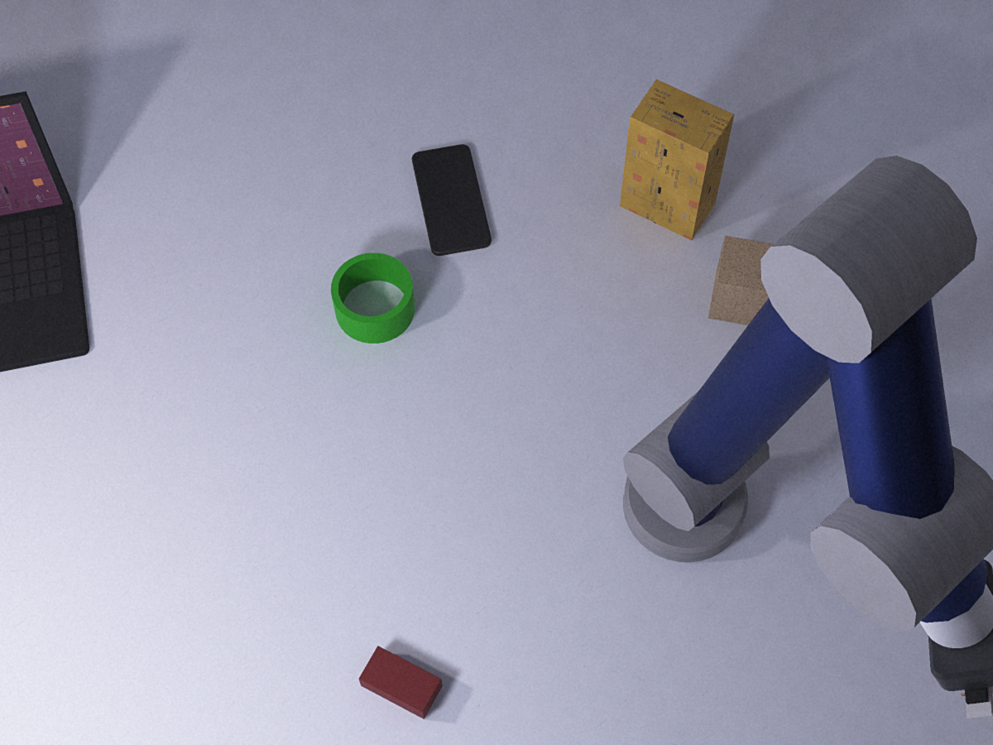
The point at (539, 21): more than 0.79 m from the lens or not?
A. No
B. Yes
Answer: B
The point at (916, 380): more than 0.5 m from the lens or not?
A. Yes
B. No
Answer: A
The point at (972, 494): more than 1.9 m from the lens or not?
A. Yes
B. No
Answer: B
The phone at (451, 199): more than 4.2 m from the lens or not?
A. Yes
B. No
Answer: B
The block at (400, 682): more than 3 m from the lens or not?
A. No
B. Yes
Answer: A
The box at (674, 158): more than 0.85 m from the lens or not?
A. No
B. Yes
Answer: B
Is the distance from the camera to the point at (957, 205) greater than the distance to the point at (45, 329)?
A. No
B. Yes
Answer: A
